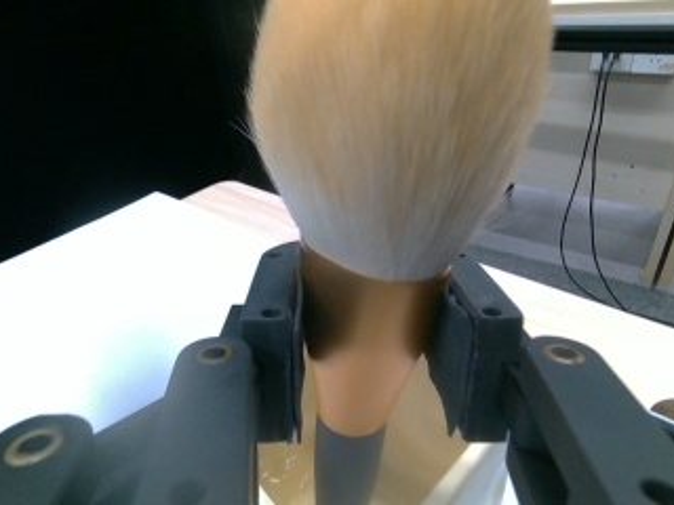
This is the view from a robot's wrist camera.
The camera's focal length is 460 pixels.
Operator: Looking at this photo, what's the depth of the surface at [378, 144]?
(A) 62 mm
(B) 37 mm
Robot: A
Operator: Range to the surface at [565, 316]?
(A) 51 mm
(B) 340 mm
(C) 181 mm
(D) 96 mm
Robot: B
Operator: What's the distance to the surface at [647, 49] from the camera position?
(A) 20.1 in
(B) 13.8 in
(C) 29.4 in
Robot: C
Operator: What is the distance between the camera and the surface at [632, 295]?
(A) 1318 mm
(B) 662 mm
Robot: A
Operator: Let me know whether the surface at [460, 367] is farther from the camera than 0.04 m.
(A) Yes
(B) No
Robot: A
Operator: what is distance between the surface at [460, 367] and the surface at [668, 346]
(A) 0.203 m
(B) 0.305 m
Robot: B
